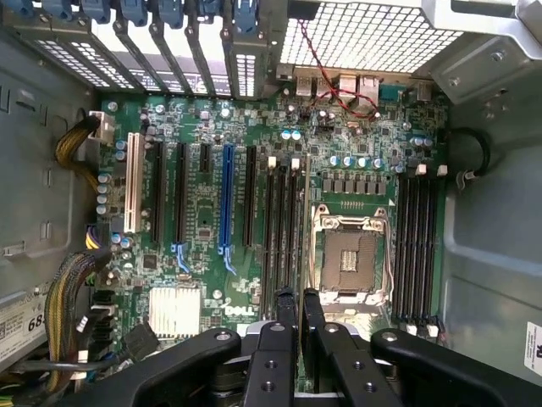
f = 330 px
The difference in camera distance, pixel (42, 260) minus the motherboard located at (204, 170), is -6 cm.
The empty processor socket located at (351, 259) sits 31 cm from the camera.
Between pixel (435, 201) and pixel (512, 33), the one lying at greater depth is pixel (435, 201).
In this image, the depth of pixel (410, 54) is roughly 24 cm.
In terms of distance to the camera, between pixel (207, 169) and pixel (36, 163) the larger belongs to pixel (207, 169).
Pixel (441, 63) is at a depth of 25 cm.
